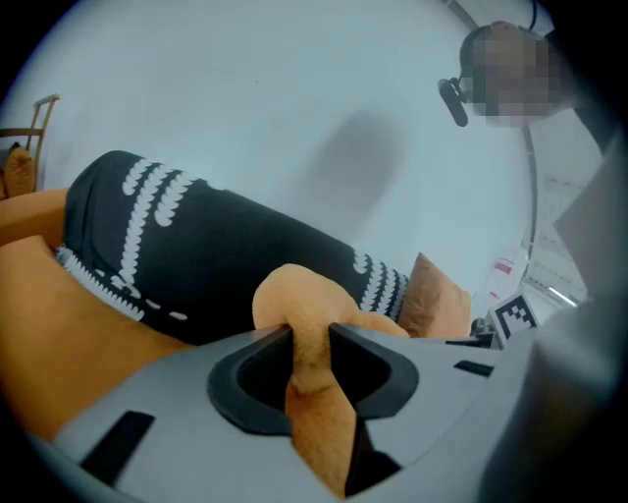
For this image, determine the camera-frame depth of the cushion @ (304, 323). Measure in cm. 9.6 centimetres
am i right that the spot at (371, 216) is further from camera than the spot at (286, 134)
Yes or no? yes
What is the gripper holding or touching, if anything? There is a tan, rounded object between the gripper's dark jaws, and it looks soft, but I can't tell exactly what it is.
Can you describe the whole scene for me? A wide, rounded view looks over a pale surface, with a dark cushion-like item with white braided stripes lying across brown upholstery. A grey gripper is in the foreground, and a person with a blurred face appears at the upper right. There is also a brown pillow-like object and a black and white square marker on the right.
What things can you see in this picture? I can see a dark item with white stripes, brown upholstery, a brown cushion, a wooden frame, a black and white marker, a grey gripper and a person with a blurred face.
